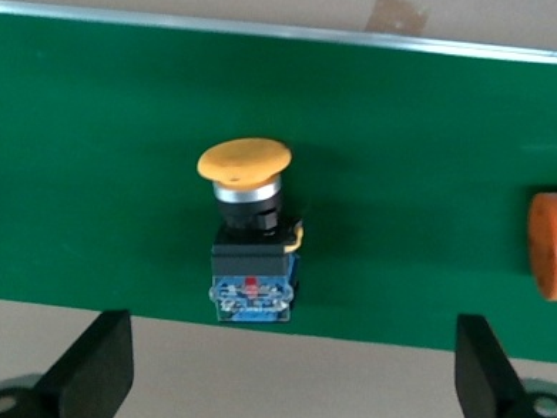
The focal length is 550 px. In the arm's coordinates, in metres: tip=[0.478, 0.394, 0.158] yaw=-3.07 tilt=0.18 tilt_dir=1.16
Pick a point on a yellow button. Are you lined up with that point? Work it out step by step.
Yellow button: pixel (250, 211)
Spot straight below the gripper: (326, 204)
Error right in the image ≈ -0.031 m
Error up in the image ≈ 0.005 m
Image right, in the arm's axes = (cos(yaw), sin(yaw)) = (cos(-3.07), sin(-3.07)) = (-0.997, -0.072)
Image up, in the arm's axes = (-sin(yaw), cos(yaw)) = (0.072, -0.997)
Move = error right * image right + error up * image up = -0.031 * (-0.997, -0.072) + 0.005 * (0.072, -0.997) = (0.031, -0.003) m
Goal = tip + move = (0.478, 0.394) + (0.031, -0.003) = (0.509, 0.391) m
Length of the move = sqrt(0.031^2 + (-0.003)^2) = 0.031 m
Lined up (within 0.02 m)? 0.031 >= 0.02, so no
